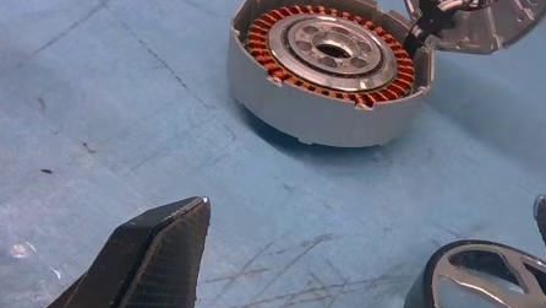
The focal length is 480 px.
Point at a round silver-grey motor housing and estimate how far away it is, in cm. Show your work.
Pixel: (343, 58)
Edge pixels: (227, 56), (432, 76)
Size in the image = √((432 - 227)² + (76 - 56)²) = 206 px
Actual size ≈ 9.4 cm
Depth = focal length · actual size / size in the image = 480 · 9.4 / 206 = 21.9 cm
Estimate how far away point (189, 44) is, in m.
0.249
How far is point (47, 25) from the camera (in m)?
0.232
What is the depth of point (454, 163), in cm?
23.5
